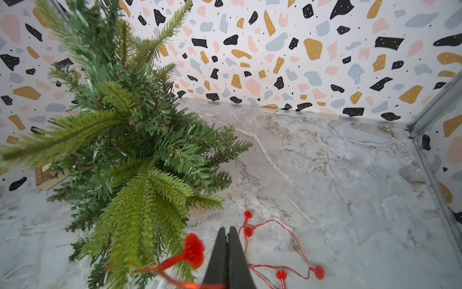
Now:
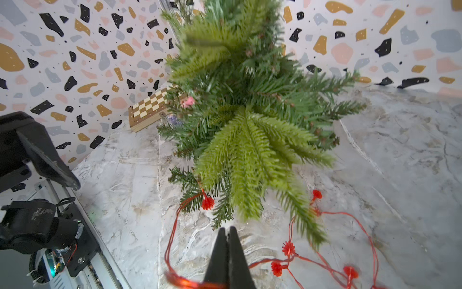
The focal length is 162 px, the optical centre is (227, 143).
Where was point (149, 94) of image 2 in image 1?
hidden
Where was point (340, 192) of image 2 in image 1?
[265, 208]
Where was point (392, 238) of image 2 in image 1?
[304, 238]
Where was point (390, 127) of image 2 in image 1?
[293, 143]
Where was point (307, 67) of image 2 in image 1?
[231, 99]
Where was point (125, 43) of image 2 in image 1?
[24, 86]
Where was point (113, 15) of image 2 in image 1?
[3, 56]
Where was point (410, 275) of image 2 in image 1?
[319, 267]
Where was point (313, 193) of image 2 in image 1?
[245, 214]
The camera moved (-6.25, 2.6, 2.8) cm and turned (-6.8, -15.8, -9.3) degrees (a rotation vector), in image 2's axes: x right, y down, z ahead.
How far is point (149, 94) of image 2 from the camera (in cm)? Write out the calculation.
Same point in image 1: hidden, so can't triangulate
Depth ≈ 79.5 cm
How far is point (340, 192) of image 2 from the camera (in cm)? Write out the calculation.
Same point in image 1: (265, 208)
Lens distortion: small
With the camera's turn undone = (265, 208) rotated by (6.8, 15.8, 9.3) degrees = (303, 201)
Disparity in x = 303 − 340 = -37 px
Pixels from centre = 303 − 227 = 76 px
Depth = (focal length × move right − pixels from centre × move ahead) ÷ disparity = (162 × (-6.25) − 76 × 2.8) ÷ (-37) = (-1012.5 − 212.8) ÷ (-37) = -1225.3 ÷ (-37) = 33.1 cm
